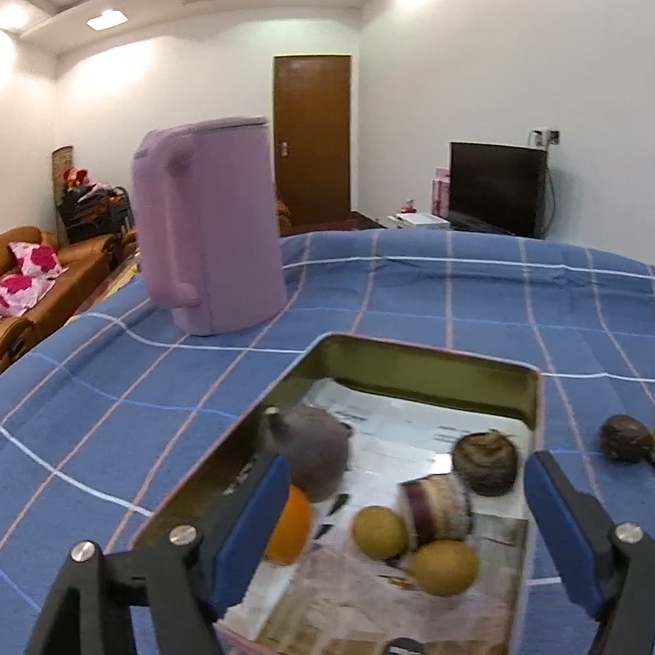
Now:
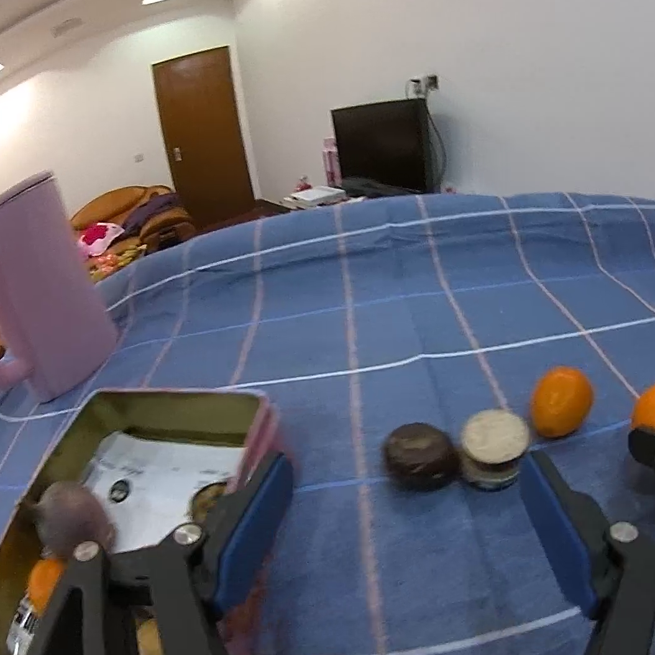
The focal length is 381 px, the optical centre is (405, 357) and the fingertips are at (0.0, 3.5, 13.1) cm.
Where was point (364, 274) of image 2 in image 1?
[541, 302]
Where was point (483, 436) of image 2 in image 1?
out of view
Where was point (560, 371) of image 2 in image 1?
out of view
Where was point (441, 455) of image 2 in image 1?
[645, 436]
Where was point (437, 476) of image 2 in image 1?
[642, 449]
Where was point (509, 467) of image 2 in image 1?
out of view
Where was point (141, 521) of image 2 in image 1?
[375, 462]
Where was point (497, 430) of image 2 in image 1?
out of view
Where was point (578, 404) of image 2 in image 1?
out of view
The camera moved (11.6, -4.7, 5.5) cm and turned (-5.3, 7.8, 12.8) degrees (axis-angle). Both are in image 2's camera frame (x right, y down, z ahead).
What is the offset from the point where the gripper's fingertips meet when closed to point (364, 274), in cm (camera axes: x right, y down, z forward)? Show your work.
Match in image 1: (541, 302)
Lens distortion: too large to triangulate
Estimated depth ≈ 35.5 cm
Right of the camera ≈ -3.9 cm
Down from the camera ≈ -7.9 cm
From the fingertips = (right, down, depth) − fingertips = (-3.9, -7.9, 35.5) − (0.0, 3.5, 13.1) = (-3.9, -11.4, 22.4) cm
Would closing now pinch that exact spot? no
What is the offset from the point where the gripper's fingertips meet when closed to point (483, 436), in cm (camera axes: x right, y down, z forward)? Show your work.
Match in image 1: out of view, so can't triangulate
Estimated depth ≈ 17.1 cm
Right of the camera = (x − centre x) × depth ÷ focal length = (483 − 405) × 17.1 ÷ 381 = 3.5 cm
Down from the camera = (y − centre y) × depth ÷ focal length = (436 − 357) × 17.1 ÷ 381 = 3.5 cm
From the fingertips = (right, down, depth) − fingertips = (3.5, 3.5, 17.1) − (0.0, 3.5, 13.1) = (3.5, 0.0, 4.0) cm
Would closing now pinch that exact spot? no
